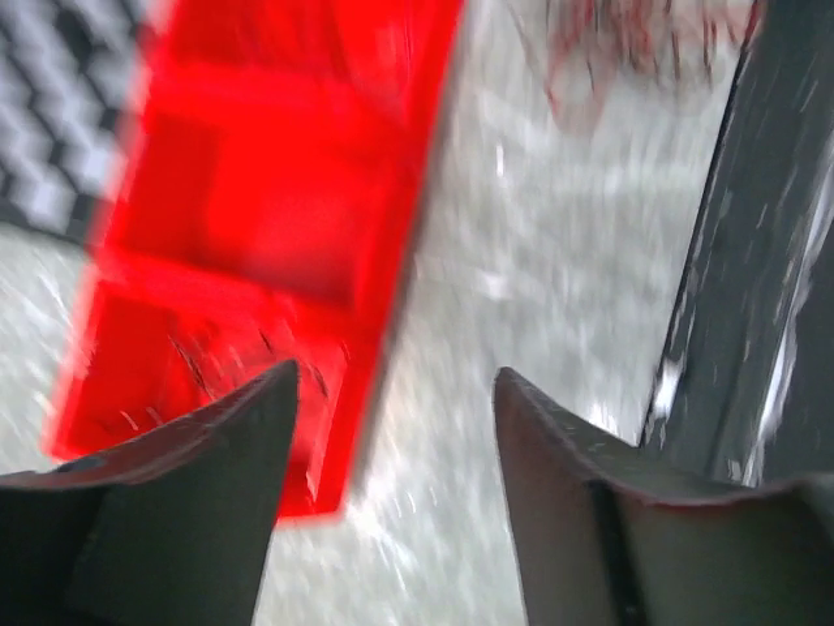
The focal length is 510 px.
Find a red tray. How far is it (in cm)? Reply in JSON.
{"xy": [250, 247], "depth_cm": 37.7}
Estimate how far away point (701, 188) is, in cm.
32.8
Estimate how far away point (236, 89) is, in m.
0.301
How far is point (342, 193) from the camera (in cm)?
36.7
